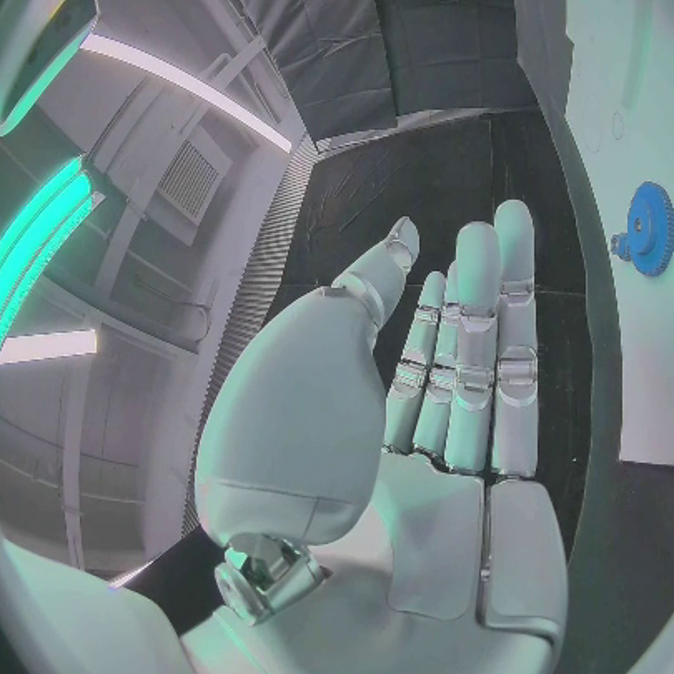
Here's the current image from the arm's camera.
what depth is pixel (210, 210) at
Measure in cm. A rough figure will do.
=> Approximately 164 cm
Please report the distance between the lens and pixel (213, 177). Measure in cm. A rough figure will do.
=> Approximately 157 cm
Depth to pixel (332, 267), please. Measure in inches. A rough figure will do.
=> Approximately 39 in
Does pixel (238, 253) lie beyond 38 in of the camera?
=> Yep
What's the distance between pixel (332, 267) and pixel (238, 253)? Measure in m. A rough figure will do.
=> Approximately 0.98 m
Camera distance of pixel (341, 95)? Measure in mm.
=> Approximately 898 mm
